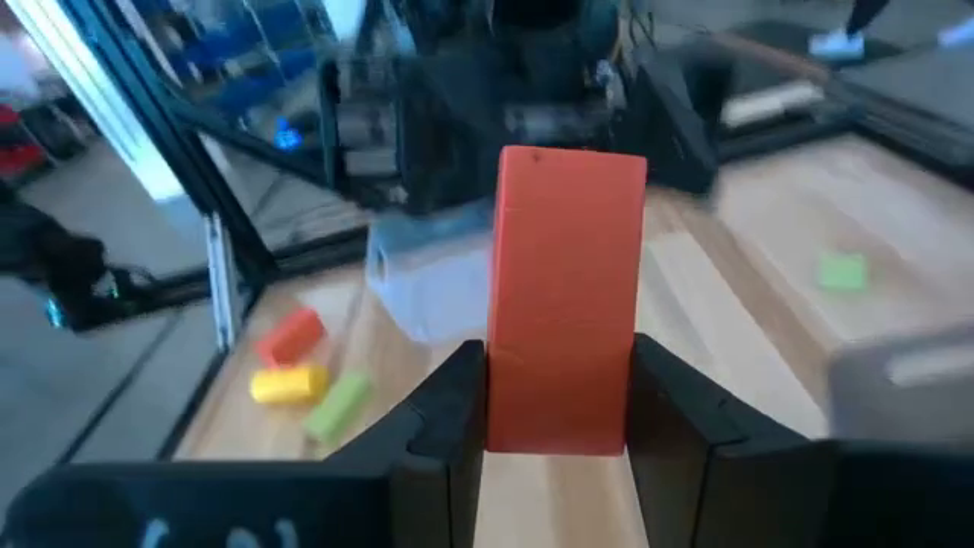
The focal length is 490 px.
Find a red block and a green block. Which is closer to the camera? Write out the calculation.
Red block: at (572, 191), depth ≈ 9.5 cm
Green block: at (326, 423), depth ≈ 38.4 cm
Compare the depths: 9.5 < 38.4
Closer to the camera: red block
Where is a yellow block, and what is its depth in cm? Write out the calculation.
Position in the image: (296, 385)
Opposite edges: (250, 386), (326, 382)
Apparent span = √((326 − 250)² + (386 − 382)²) = 76 px
Actual span ≈ 6.9 cm
Distance from the camera = focal length × actual span ÷ apparent span = 490 × 6.9 ÷ 76 = 44.5 cm
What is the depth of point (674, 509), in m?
0.07
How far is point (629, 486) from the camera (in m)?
0.29
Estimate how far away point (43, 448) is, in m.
1.78
